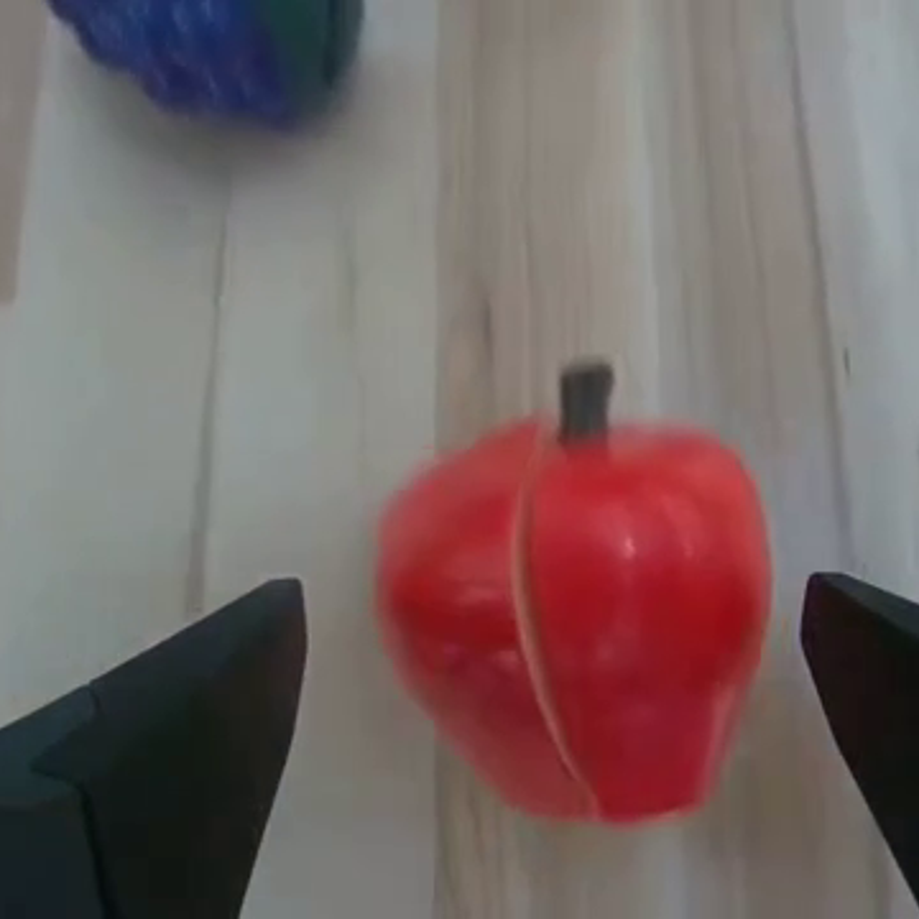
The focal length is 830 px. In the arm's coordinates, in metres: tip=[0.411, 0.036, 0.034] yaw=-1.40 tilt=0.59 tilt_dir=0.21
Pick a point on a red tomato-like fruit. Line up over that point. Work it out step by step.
Red tomato-like fruit: at (573, 547)
Spot straight below the gripper: (557, 605)
Error right in the image ≈ 0.001 m
Error up in the image ≈ 0.007 m
Image right, in the arm's axes = (cos(yaw), sin(yaw)) = (cos(-1.40), sin(-1.40)) = (0.170, -0.985)
Image up, in the arm's axes = (-sin(yaw), cos(yaw)) = (0.985, 0.170)
Move = error right × image right + error up × image up = 0.001 × (0.170, -0.985) + 0.007 × (0.985, 0.170) = (0.007, 0.000) m
Target = tip + move = (0.411, 0.036) + (0.007, 0.000) = (0.418, 0.036) m
Length of the move = √(0.007² + 0.000²) = 0.007 m
Already lined up (within 0.02 m)? 0.007 < 0.02, so yes
